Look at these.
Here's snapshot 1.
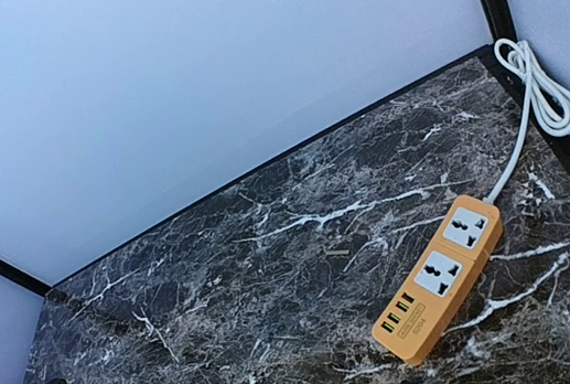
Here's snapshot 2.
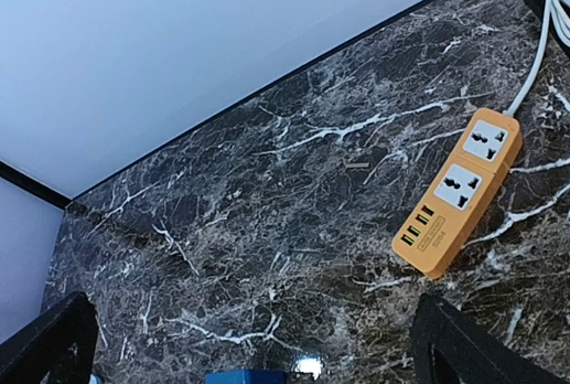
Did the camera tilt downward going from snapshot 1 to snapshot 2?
yes

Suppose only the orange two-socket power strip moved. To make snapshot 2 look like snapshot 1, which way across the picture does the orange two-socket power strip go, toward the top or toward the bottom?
toward the bottom

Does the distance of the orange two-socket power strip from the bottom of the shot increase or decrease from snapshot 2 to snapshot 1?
decrease

